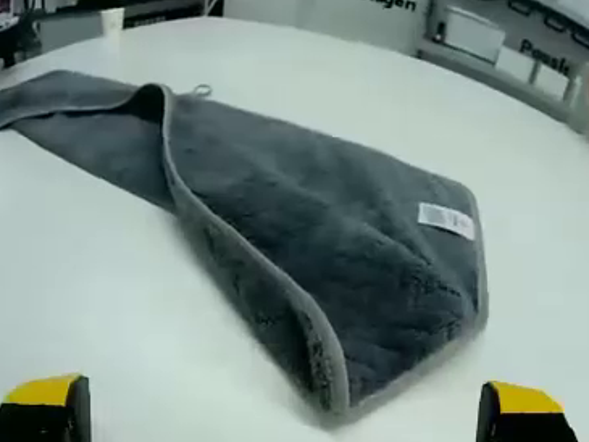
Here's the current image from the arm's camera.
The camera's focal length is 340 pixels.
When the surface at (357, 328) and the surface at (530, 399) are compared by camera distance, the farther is the surface at (357, 328).
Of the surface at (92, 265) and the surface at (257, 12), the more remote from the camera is the surface at (257, 12).
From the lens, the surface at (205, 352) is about 0.159m away.
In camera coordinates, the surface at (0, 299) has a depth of 0.152m.
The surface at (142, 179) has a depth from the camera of 0.256m.
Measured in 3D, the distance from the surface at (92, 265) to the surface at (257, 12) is 2.863m.
